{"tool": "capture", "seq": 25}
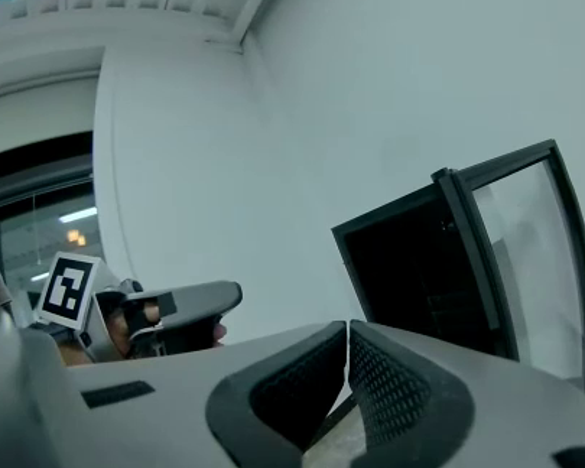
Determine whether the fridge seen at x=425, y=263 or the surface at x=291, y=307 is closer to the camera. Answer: The fridge seen at x=425, y=263.
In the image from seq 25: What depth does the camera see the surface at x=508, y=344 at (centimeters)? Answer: 26.0 centimetres.
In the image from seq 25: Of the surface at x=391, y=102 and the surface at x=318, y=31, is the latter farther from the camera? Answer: Yep.
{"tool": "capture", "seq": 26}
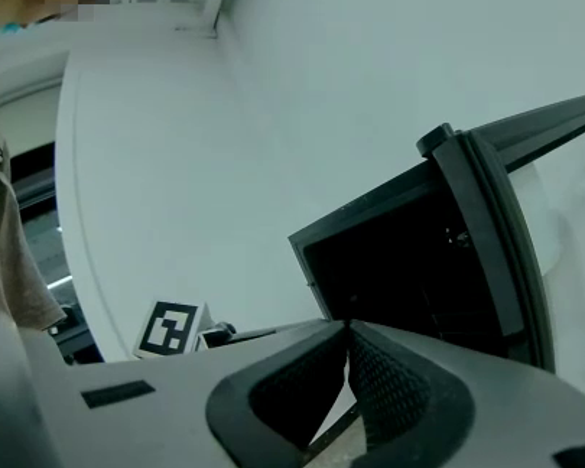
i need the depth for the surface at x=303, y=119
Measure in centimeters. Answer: 84.3 centimetres.
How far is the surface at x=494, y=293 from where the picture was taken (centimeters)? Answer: 13.1 centimetres.
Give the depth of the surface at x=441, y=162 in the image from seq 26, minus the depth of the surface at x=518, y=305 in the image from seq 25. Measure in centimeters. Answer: -33.9 centimetres.
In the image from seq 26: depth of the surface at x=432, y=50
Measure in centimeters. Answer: 35.8 centimetres.
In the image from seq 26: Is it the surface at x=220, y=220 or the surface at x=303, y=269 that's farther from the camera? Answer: The surface at x=220, y=220.
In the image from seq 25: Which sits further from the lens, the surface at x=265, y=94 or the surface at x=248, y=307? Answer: The surface at x=265, y=94.
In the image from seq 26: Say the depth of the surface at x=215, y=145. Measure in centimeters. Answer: 106.8 centimetres.
